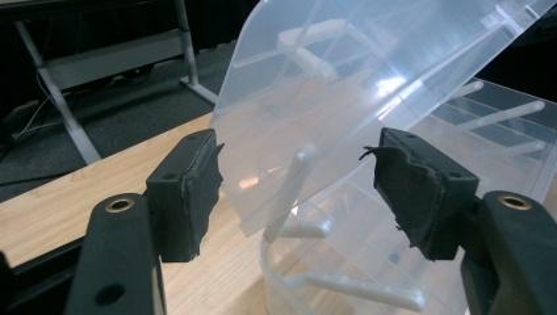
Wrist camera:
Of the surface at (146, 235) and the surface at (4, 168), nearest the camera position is the surface at (146, 235).
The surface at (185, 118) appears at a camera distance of 6 ft.
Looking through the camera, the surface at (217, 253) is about 1 ft away.
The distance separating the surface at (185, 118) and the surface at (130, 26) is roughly 2 ft.
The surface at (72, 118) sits 5 ft from the camera.
